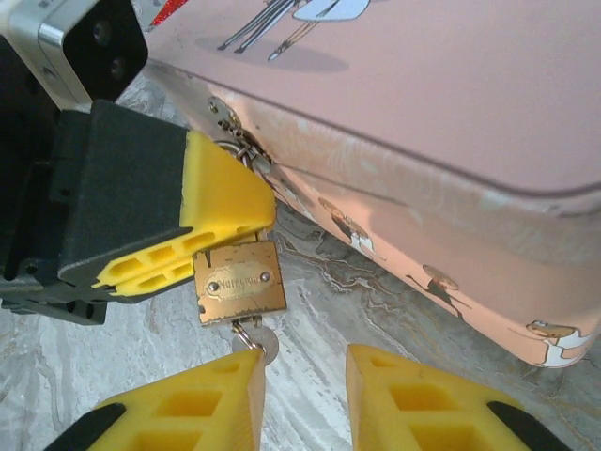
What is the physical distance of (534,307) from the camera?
0.086 meters

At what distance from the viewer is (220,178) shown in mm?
122

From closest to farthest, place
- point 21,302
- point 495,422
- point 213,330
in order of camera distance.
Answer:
1. point 495,422
2. point 21,302
3. point 213,330

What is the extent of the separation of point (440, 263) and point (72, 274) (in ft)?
0.346

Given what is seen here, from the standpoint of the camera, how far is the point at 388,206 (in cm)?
10.0

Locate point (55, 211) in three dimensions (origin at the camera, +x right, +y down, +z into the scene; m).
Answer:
(-0.077, -0.004, 0.114)

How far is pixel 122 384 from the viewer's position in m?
0.247

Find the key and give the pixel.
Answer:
(260, 345)

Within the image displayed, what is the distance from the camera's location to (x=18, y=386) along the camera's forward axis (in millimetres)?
314

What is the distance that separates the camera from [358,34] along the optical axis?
0.113 meters

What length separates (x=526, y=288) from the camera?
0.268 ft

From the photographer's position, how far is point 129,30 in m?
0.159

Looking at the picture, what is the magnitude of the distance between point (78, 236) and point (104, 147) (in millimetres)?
30

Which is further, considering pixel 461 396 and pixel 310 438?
pixel 310 438

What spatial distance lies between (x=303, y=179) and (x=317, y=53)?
44 mm

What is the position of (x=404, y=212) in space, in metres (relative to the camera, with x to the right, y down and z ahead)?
(0.027, -0.003, 0.096)

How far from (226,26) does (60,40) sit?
65mm

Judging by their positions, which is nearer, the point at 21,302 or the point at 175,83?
the point at 21,302
